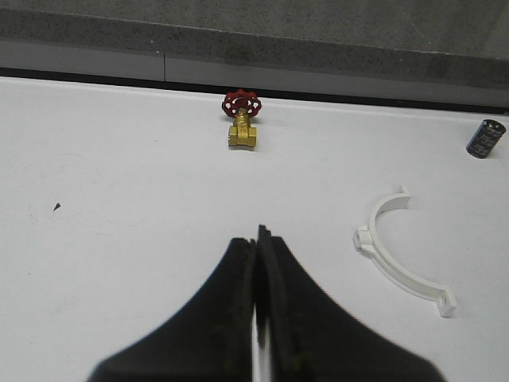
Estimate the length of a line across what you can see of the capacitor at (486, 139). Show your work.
Real size: about 2.8 cm
Edges: (476, 132), (494, 145)
Size in the image = sqrt((494 - 476)^2 + (145 - 132)^2) = 22 px
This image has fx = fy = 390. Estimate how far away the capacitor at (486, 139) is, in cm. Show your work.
Depth = focal length * real size / size in the image = 390 * 2.8 / 22 = 49.6 cm
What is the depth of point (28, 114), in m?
0.489
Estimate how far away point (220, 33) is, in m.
0.511
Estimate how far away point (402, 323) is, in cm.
34.5
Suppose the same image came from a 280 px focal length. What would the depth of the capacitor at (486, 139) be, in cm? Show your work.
Depth = focal length * real size / size in the image = 280 * 2.8 / 22 = 35.6 cm
